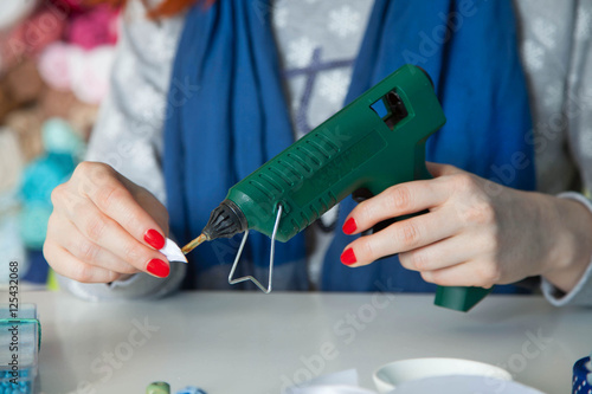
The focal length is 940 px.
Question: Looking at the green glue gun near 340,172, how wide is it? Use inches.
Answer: Approx. 7.3 in.

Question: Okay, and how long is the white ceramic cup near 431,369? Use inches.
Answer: Approx. 3.1 in.

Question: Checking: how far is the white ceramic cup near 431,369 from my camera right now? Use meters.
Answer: Approx. 0.553 m.

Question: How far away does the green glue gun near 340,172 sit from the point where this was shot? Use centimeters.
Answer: Approx. 59.5 cm.

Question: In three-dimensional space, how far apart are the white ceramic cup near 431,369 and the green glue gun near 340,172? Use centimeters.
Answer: Approx. 13.5 cm.

